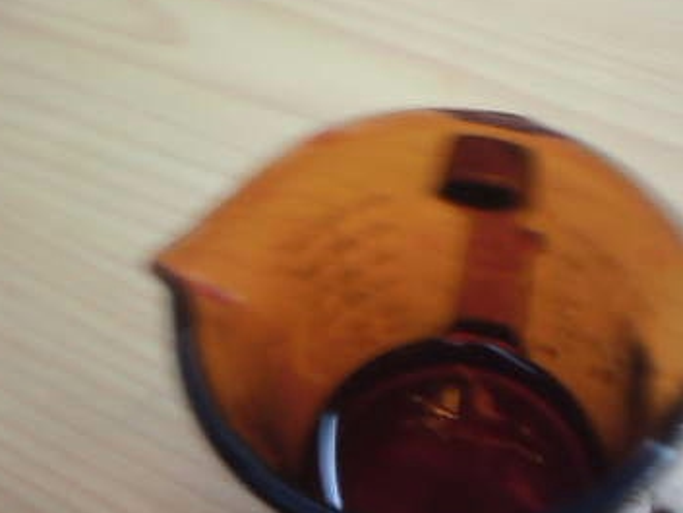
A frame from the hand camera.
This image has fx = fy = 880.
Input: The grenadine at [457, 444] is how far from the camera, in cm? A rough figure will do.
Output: Approx. 15 centimeters.
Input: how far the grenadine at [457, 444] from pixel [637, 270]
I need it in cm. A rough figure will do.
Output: Approx. 5 centimeters.
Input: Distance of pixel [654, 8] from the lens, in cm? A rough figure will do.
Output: Approx. 22 centimeters.
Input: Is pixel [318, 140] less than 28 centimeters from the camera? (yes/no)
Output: Yes.
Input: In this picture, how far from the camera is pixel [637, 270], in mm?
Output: Approx. 107 millimeters.
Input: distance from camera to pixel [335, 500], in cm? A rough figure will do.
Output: Approx. 15 centimeters.
